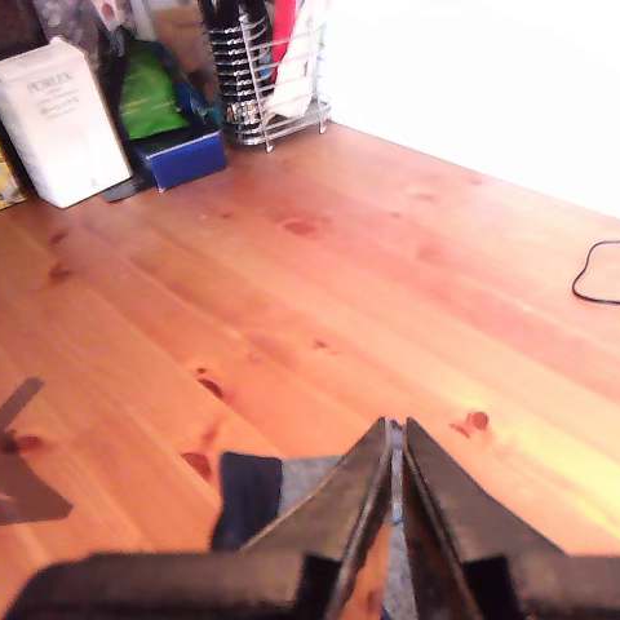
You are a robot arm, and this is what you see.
For my lab report, what is the width of the white box in meters?
Approx. 0.105 m

Depth reading at the white box in meters?
Approx. 0.630 m

